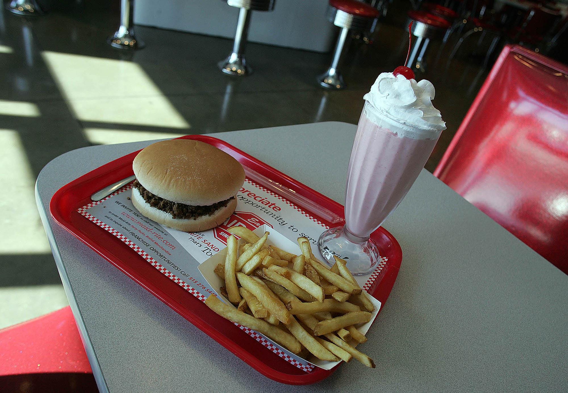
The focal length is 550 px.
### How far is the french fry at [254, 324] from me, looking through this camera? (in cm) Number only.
45.6

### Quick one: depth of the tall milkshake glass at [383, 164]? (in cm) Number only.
53.7

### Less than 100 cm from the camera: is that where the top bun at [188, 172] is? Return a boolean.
true

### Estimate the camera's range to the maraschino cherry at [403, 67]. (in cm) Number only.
52.0

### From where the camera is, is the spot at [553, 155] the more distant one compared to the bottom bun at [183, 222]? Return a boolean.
true

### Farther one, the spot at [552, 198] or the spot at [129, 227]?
spot at [552, 198]

